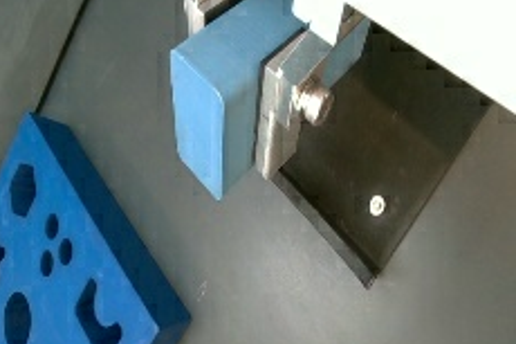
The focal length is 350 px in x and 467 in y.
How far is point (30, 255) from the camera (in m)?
0.340
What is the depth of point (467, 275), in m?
0.224
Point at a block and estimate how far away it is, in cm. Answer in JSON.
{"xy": [216, 75], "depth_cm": 11.1}
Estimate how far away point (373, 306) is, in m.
0.247
